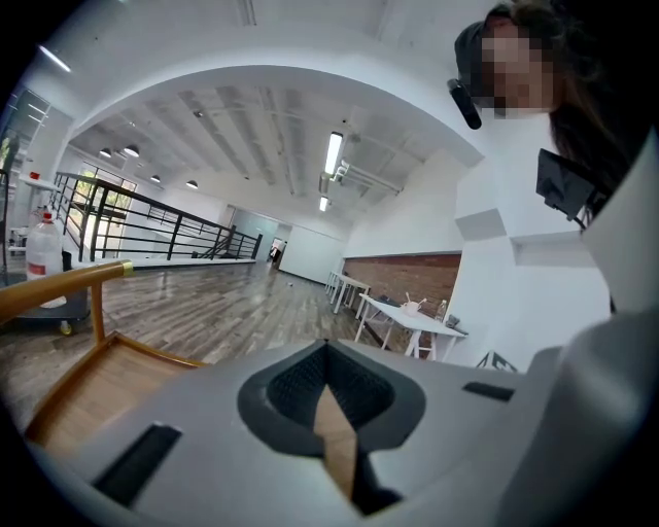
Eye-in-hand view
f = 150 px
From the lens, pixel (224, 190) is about 5.37 meters away.
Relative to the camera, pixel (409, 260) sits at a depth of 2.16 meters.
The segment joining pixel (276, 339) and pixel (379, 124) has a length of 3.41 meters.
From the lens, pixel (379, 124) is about 1.95 meters away.
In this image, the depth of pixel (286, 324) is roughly 1.94 meters.
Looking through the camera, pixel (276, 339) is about 1.51 meters away.
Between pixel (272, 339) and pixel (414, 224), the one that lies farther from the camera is pixel (414, 224).
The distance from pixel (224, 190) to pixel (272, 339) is 6.51 meters.
